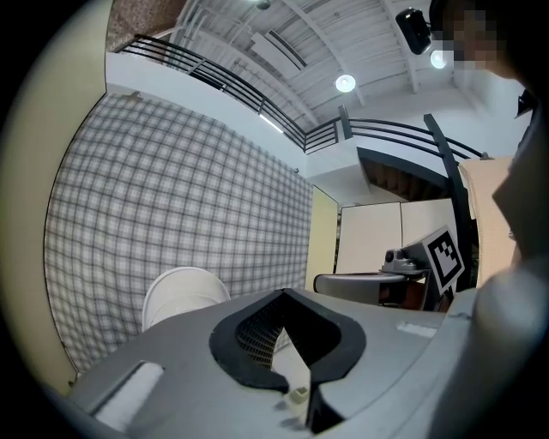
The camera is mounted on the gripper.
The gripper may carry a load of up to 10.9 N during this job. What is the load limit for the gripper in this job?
10.9 N
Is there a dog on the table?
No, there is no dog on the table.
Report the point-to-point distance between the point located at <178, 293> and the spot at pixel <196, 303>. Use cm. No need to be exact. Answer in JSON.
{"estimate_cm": 7}
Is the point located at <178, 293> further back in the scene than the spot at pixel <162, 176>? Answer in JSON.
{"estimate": false}
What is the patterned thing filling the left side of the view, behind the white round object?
A grey and white checked cloth
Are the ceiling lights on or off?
The ceiling lights are on.
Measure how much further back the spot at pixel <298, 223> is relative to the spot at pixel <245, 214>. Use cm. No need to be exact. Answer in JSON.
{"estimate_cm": 38}
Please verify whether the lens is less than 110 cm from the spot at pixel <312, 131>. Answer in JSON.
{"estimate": false}
